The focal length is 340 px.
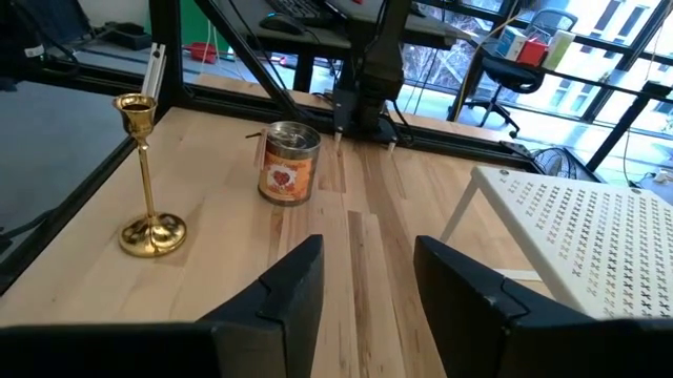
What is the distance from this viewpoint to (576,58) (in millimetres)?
2374

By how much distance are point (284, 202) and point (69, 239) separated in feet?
0.775

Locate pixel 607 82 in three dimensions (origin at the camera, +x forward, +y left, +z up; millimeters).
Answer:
(2370, -1858, 752)

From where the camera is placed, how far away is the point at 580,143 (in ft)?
11.124

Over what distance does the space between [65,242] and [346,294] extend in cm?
29.7

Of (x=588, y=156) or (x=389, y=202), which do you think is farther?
(x=588, y=156)

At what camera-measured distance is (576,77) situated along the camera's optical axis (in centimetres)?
225.6

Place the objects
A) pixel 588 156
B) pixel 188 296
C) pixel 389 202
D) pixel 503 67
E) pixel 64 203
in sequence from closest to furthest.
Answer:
1. pixel 188 296
2. pixel 64 203
3. pixel 389 202
4. pixel 503 67
5. pixel 588 156

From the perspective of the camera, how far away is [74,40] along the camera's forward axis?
255.4 cm

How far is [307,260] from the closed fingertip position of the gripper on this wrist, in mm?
32

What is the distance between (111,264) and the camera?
1.112ft

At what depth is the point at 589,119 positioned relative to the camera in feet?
12.522

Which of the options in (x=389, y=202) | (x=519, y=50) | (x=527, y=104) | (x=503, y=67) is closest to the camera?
(x=389, y=202)

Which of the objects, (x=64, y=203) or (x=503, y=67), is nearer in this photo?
(x=64, y=203)

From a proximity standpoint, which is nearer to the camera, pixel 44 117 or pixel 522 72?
pixel 44 117

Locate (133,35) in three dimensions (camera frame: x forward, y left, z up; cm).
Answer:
(286.3, 178.9, 131.1)

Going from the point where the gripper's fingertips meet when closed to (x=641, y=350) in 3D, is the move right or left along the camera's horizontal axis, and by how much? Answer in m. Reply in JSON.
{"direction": "right", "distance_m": 0.021}

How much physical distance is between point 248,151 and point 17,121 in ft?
6.336

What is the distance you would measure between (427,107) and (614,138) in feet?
5.121

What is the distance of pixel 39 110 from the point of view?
1841 mm

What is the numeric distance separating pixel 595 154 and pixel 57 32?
4374 mm

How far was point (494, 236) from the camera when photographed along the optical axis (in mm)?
516

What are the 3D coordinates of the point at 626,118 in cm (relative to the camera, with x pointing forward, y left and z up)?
(268.1, -225.3, 56.6)

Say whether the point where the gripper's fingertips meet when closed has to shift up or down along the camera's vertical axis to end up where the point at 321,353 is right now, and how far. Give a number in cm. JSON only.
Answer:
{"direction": "down", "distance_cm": 13.4}

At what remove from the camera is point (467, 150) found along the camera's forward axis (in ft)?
2.316

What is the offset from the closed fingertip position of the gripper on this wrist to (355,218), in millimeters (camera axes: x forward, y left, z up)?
(370, -7, -23)

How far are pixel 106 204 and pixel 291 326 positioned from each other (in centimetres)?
43.2
